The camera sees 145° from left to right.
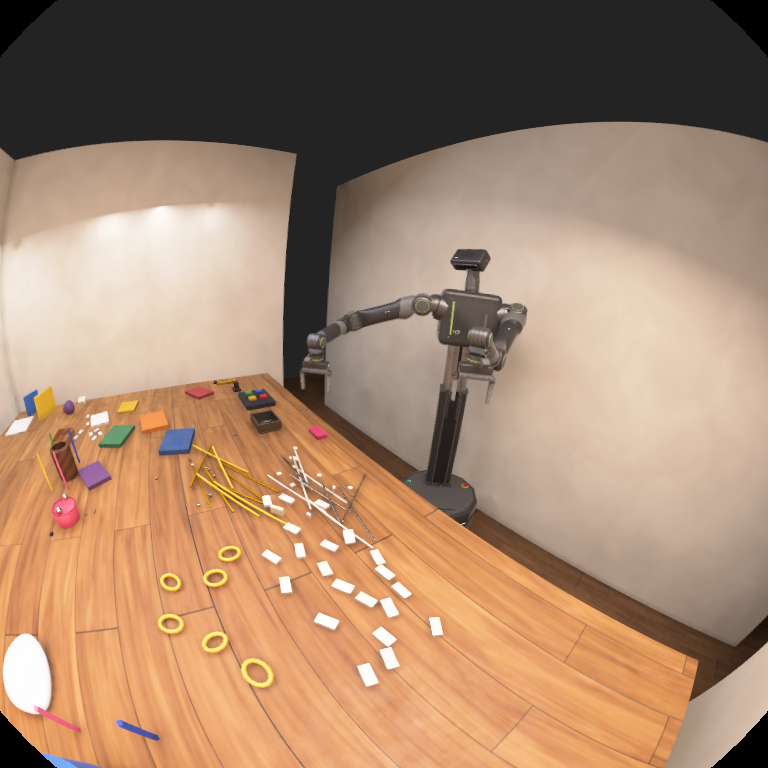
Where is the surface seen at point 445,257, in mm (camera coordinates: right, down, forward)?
(428, -880, 1963)

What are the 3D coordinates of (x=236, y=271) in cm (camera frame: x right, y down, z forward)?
(-113.8, -86.8, 204.7)

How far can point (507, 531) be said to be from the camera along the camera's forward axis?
1791 mm

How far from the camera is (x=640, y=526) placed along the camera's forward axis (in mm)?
1102

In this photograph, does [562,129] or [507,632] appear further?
[562,129]

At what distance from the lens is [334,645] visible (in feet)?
1.599

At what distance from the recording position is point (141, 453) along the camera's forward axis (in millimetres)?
1035

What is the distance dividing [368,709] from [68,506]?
3.527ft

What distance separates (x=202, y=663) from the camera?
36.3 cm

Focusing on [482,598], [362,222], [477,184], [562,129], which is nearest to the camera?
[482,598]

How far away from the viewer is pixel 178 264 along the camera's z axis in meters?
1.742

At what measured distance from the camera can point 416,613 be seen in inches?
23.17

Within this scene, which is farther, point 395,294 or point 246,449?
point 395,294

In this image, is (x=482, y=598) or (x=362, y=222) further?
(x=362, y=222)

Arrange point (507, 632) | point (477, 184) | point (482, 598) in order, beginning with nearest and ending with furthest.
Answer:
point (507, 632)
point (482, 598)
point (477, 184)

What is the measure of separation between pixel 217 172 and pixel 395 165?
4.833ft

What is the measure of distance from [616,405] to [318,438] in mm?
1498

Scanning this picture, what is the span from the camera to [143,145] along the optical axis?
1199 millimetres

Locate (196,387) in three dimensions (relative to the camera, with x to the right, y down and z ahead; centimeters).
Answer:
(-127.5, 2.4, 179.8)

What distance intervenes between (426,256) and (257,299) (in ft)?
4.460

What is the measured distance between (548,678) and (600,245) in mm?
1724

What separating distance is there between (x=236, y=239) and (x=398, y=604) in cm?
242.7

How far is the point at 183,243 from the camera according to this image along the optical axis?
1.712m
